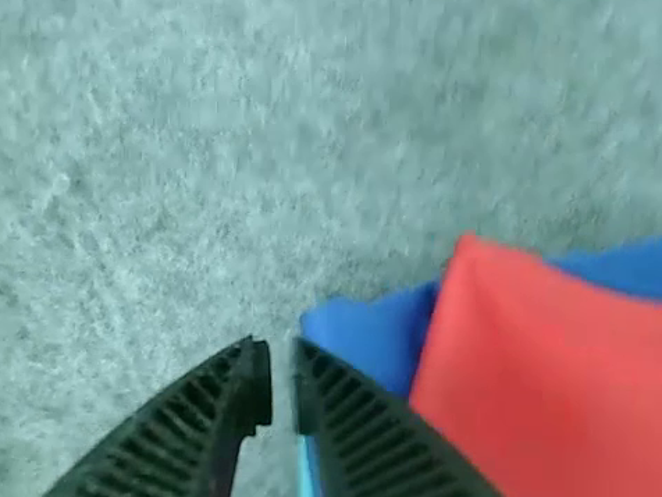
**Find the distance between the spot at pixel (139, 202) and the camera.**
219mm.

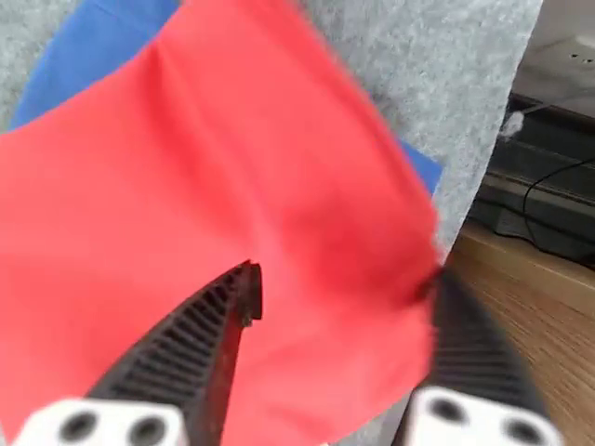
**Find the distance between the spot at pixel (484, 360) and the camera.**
90mm.

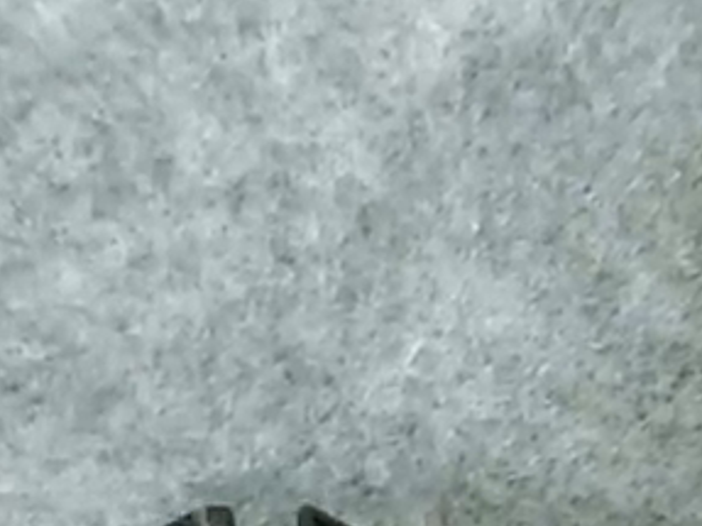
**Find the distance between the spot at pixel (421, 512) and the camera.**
134mm.

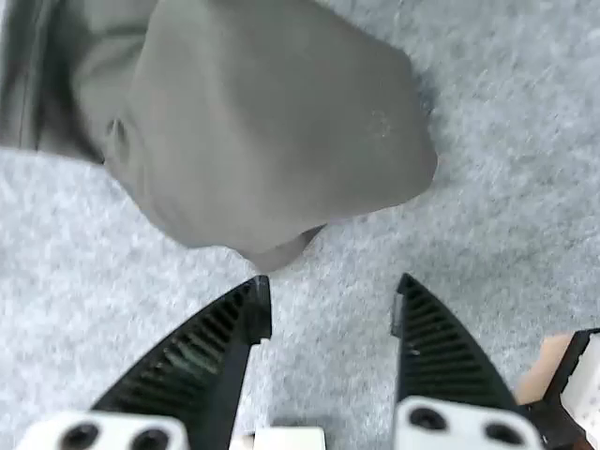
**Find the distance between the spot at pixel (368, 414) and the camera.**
273mm.

